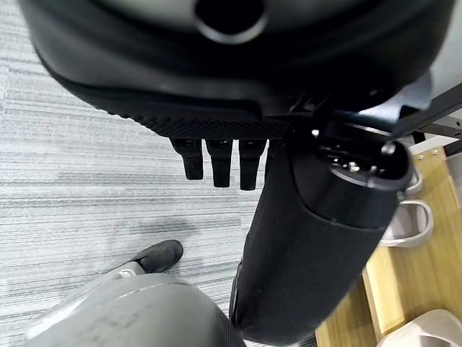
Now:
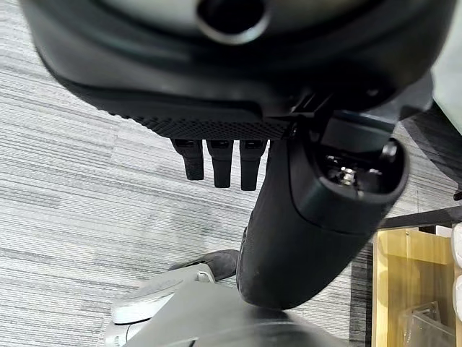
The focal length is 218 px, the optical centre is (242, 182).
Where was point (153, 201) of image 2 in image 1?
[65, 213]
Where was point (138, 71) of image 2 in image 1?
on the gripper
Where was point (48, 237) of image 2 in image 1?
out of view
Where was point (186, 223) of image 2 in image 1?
[111, 227]
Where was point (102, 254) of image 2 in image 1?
[19, 284]
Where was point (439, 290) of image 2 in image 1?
hidden
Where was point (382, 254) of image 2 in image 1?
hidden
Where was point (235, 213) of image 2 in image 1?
[164, 204]
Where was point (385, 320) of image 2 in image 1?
hidden
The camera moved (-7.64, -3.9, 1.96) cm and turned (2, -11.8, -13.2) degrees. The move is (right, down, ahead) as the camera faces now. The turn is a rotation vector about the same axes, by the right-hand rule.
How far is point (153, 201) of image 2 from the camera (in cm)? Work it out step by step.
In image 1: (65, 213)
Lens distortion: small
With the camera's turn undone = (65, 213) rotated by (-2, 11.8, 13.2) degrees = (126, 185)
Shift in x = 126 - 153 = -27 px
Pixels from centre = 126 - 242 = -116 px
Depth = (focal length * move right - pixels from centre * move ahead) / shift = (218 * (-7.64) - (-116) * 1.96) / (-27) = (-1665.52 - (-227.36)) / (-27) = -1438.16 / (-27) = 53.3 cm
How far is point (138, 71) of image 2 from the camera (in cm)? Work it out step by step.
In image 1: it moves with the camera, so can't triangulate
Depth ~ 4.9 cm
